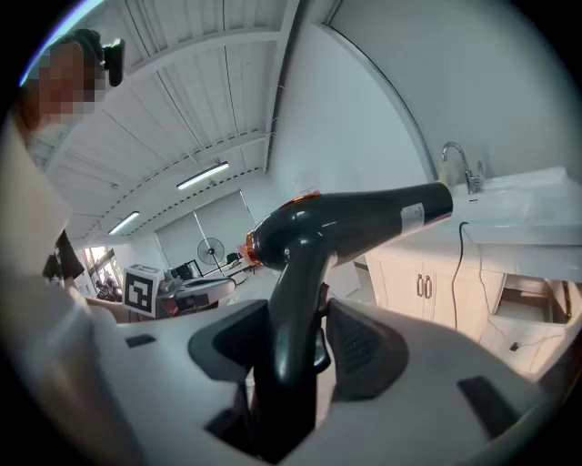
Prompt: How much distance separates the camera from the spot at x=200, y=167? Use metres.
Response: 2.51

Prompt: Need the farther of the spot at x=390, y=136 and the spot at x=169, y=181 from the camera.
Response: spot at x=169, y=181

Prompt: Say the depth of the spot at x=235, y=113. Use metres.
Response: 1.67

Prompt: I'd like the distance from the camera to the spot at x=175, y=145. Use metres.
Response: 1.62

Prompt: The spot at x=235, y=263 — depth? Use metres.
Response: 3.44

Prompt: What's the range from the camera to the spot at x=385, y=298? Use metres.
Response: 0.66

